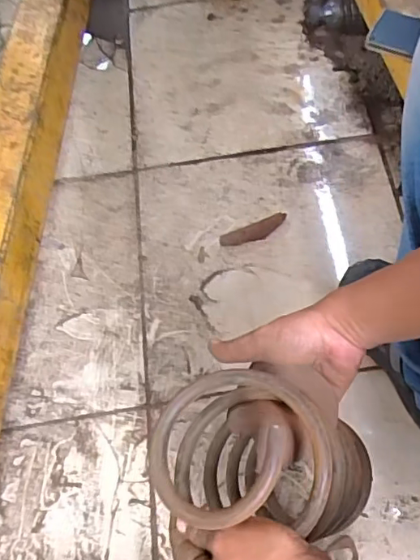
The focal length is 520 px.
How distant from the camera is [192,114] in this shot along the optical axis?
0.931 meters

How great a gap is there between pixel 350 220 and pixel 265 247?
0.460 feet

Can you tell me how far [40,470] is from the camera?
0.673 meters

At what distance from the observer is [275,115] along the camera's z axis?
906mm

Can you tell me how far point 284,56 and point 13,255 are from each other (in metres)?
0.610

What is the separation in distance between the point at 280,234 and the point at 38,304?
0.361 m

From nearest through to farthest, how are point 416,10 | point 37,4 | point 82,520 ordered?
point 82,520 < point 416,10 < point 37,4

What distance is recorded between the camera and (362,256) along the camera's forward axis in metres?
0.757

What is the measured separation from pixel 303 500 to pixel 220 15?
88.8 cm

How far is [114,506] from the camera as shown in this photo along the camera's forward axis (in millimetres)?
634

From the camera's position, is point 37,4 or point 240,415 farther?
point 37,4

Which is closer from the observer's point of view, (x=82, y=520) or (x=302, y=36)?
(x=82, y=520)

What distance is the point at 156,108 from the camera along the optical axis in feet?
3.120

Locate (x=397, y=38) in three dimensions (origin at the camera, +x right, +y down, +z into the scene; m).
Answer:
(0.257, -0.324, 0.697)

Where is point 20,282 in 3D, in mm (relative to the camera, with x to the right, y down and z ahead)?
(-214, 6, 660)

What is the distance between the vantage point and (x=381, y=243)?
0.760 meters

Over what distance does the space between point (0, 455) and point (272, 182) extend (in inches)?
21.29

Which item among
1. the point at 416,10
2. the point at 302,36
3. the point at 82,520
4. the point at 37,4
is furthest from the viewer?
the point at 302,36

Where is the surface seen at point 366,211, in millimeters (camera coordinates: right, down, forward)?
(247, -106, 793)

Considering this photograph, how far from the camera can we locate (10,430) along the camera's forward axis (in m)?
0.703

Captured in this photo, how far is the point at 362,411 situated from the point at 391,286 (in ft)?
1.045

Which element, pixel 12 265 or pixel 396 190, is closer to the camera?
pixel 12 265

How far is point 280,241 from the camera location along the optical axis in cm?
78.9
